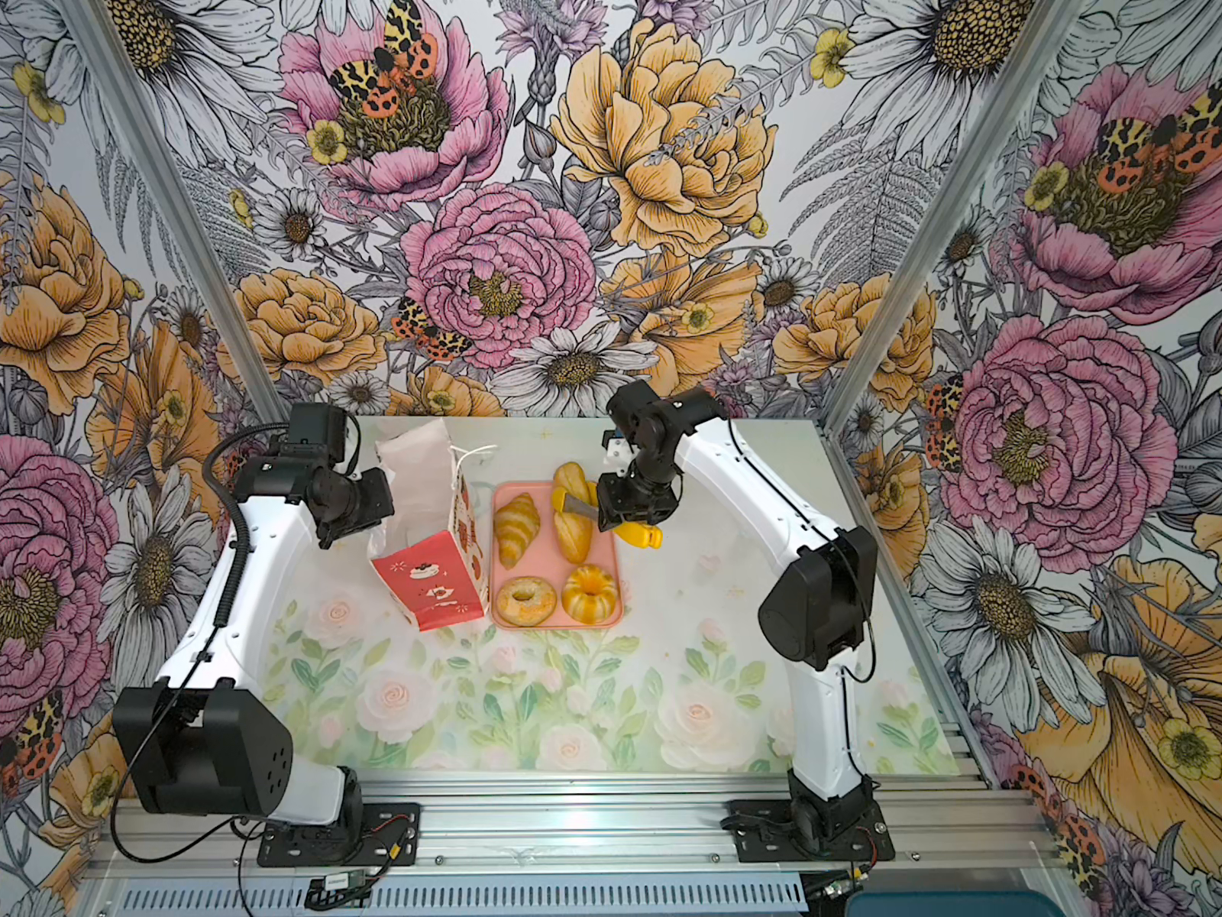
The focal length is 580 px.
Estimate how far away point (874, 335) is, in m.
1.088
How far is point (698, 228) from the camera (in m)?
0.953
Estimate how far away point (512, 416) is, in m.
1.270
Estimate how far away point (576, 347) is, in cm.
113.0
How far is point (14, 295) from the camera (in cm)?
63.1
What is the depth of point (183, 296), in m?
0.946
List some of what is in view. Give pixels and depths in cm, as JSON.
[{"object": "glazed donut", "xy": [521, 601], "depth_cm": 93.7}, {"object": "bundt cake bread", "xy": [589, 593], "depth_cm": 94.2}, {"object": "small green circuit board", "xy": [337, 888], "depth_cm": 72.2}, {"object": "croissant bread", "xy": [515, 523], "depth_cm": 102.9}]
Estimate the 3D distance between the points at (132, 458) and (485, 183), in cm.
65.6
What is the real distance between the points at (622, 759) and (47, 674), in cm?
72.6
